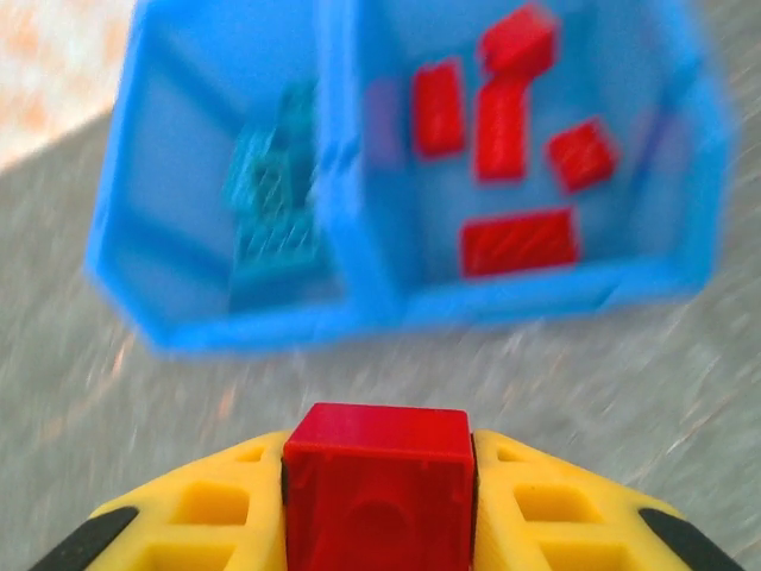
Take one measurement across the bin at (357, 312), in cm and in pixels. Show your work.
Actual size ≈ 31.0 cm
Opposite edges: (101, 176), (728, 176)
Apparent size = 728 - 101 = 627 px
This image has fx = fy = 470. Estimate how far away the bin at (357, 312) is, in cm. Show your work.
Depth = focal length * actual size / apparent size = 470 * 31.0 / 627 = 23.2 cm
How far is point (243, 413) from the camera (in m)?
0.318
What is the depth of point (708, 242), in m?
0.192
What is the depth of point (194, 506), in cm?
6.6
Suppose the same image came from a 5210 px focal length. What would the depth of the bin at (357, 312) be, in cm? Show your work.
Depth = focal length * actual size / apparent size = 5210 * 31.0 / 627 = 257.6 cm
